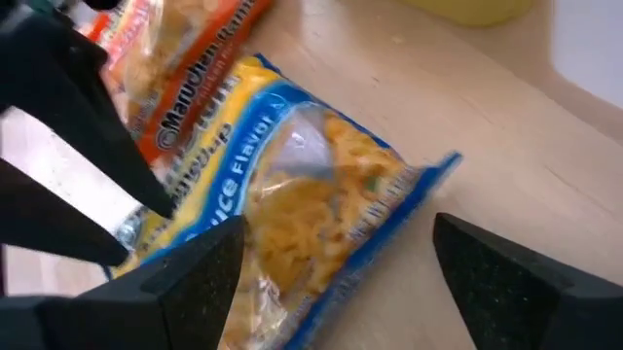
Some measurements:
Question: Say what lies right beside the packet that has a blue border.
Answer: Another packet, in red or orange, lies right beside it.

Question: Is the surface at column 244, row 304 or is the orange packet near column 185, row 67 the farther one from the camera? Tell me briefly.
Answer: It's the orange packet near column 185, row 67.

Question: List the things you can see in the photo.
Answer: Two Maruchan packets, black gripper fingers, a light tabletop and part of a yellowish object at the top edge.

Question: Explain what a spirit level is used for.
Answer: It is used to check whether a surface is perfectly horizontal or vertical.

Question: Is the surface at column 162, row 271 less than 40 millimeters from the camera?
Answer: No

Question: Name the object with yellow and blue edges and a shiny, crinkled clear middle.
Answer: A Maruchan noodle packet

